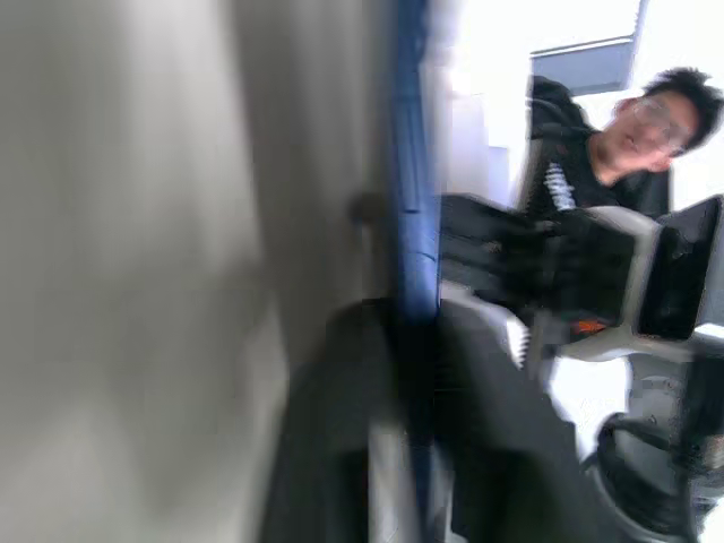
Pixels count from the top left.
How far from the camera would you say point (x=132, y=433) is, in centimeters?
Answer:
Approx. 8.0 cm
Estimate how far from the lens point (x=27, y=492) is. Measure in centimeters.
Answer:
Approx. 6.5 cm
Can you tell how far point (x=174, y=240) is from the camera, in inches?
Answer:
Approx. 3.3 in
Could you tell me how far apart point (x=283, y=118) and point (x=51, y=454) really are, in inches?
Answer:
Approx. 3.3 in
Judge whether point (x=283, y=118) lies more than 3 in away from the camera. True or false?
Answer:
True
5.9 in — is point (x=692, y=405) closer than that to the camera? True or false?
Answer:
True
